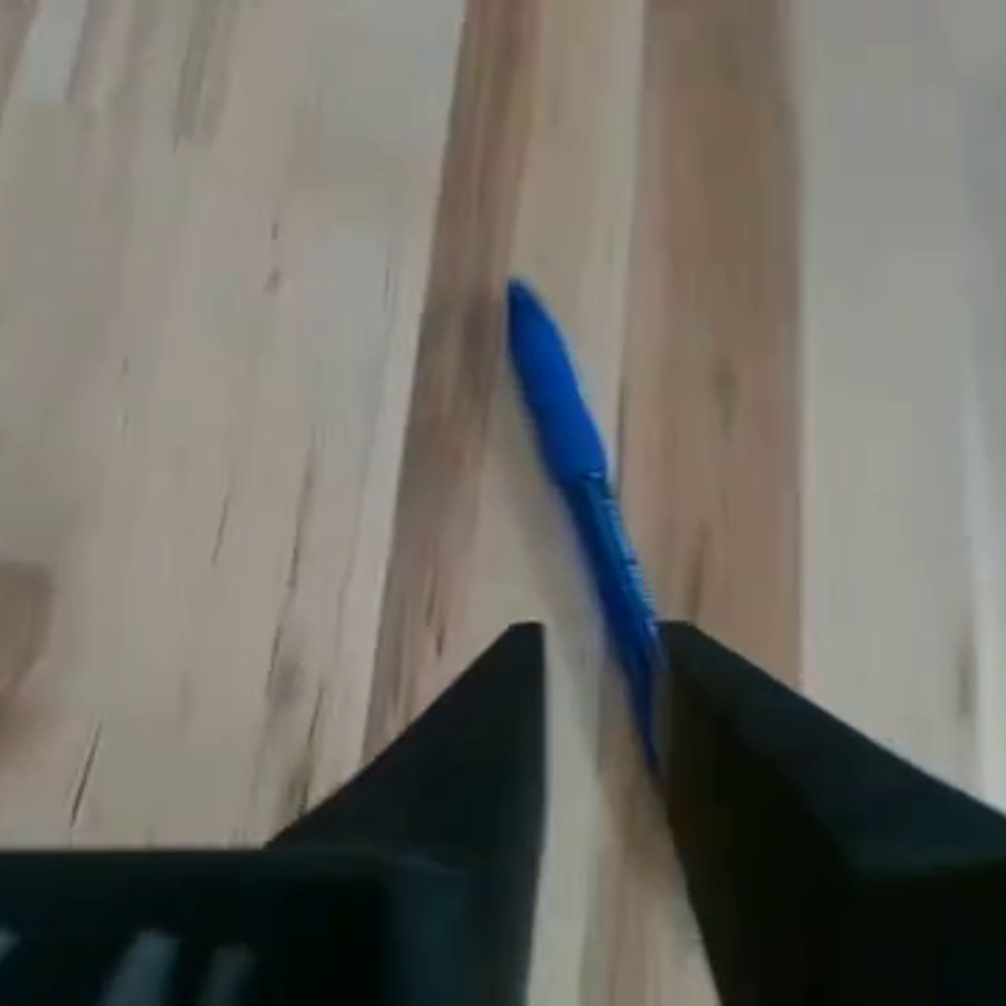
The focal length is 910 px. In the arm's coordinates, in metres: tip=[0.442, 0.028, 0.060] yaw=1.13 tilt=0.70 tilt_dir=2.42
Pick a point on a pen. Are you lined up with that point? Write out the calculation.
Pen: at (574, 479)
Where the gripper would land if lowered vertically: (503, 706)
Error right in the picture ≈ 0.013 m
Error up in the picture ≈ 0.045 m
Picture right, in the arm's axes = (cos(yaw), sin(yaw)) = (cos(1.13), sin(1.13)) = (0.427, 0.904)
Picture up, in the arm's axes = (-sin(yaw), cos(yaw)) = (-0.904, 0.427)
Move = error right · picture right + error up · picture up = 0.013 · (0.427, 0.904) + 0.045 · (-0.904, 0.427) = (-0.035, 0.031) m
Goal = tip + move = (0.442, 0.028) + (-0.035, 0.031) = (0.407, 0.059) m
Distance to move = √((-0.035)² + 0.031²) = 0.047 m
Lined up (within 0.02 m)? 0.047 ≥ 0.02, so no
